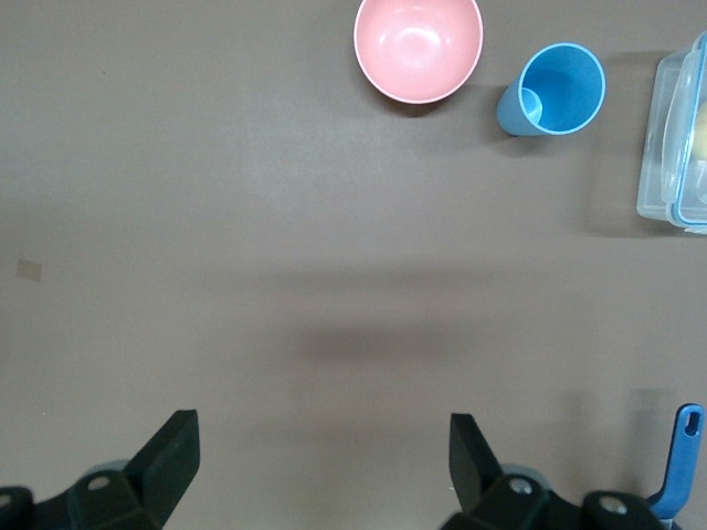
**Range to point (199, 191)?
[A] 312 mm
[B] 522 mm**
B

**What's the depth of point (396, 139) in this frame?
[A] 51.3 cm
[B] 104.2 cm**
A

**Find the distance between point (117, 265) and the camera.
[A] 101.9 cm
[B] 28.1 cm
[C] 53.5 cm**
C

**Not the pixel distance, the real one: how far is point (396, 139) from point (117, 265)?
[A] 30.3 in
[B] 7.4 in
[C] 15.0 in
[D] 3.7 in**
C

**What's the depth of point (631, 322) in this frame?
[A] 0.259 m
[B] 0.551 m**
B

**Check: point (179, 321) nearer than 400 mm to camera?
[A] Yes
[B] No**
B

